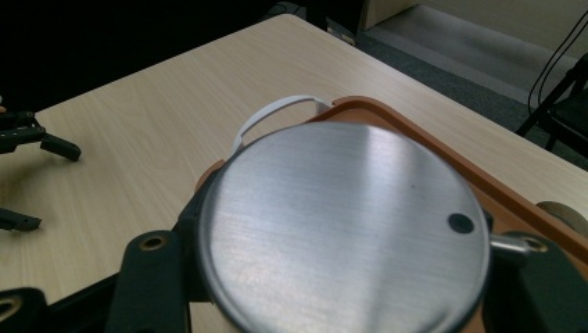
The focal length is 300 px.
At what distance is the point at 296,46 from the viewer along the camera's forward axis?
524 millimetres

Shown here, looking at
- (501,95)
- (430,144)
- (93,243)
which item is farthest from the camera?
(501,95)

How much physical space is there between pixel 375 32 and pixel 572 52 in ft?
3.070

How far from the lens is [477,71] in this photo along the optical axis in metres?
1.514

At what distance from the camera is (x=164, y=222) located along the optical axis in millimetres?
314

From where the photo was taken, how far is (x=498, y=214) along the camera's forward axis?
20.5 cm

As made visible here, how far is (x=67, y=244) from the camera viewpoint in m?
0.303

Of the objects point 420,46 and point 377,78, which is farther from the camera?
point 420,46

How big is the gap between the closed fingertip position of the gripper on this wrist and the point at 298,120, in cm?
29.9

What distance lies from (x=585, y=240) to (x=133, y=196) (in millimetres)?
388

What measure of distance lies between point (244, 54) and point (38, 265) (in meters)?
0.399

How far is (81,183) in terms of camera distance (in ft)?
1.160

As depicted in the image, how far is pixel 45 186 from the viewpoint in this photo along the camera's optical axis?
35.4 centimetres

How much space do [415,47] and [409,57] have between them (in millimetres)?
109

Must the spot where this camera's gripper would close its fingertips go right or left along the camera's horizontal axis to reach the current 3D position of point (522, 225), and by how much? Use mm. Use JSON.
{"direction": "right", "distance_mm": 141}

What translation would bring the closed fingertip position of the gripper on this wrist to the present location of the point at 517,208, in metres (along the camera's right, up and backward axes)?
(0.140, -0.022, -0.085)

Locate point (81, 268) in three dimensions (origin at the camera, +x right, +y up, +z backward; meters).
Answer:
(-0.203, -0.098, -0.286)

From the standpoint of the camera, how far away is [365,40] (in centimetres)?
175.8

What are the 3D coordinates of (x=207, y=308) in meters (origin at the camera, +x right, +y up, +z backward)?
(-0.074, -0.122, -0.257)

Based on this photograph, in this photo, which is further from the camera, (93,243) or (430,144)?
(93,243)

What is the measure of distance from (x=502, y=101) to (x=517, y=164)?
1267 mm

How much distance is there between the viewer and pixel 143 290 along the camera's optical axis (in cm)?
6.0

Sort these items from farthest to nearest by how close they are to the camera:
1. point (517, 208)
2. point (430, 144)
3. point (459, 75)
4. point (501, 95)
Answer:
point (459, 75)
point (501, 95)
point (430, 144)
point (517, 208)

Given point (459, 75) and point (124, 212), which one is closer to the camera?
point (124, 212)

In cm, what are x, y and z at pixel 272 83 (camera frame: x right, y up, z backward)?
(-3.2, 12.5, -45.7)

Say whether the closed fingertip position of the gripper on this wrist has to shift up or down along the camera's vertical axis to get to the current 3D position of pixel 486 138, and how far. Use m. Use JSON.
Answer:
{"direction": "up", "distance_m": 0.041}

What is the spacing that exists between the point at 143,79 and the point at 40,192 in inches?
8.77
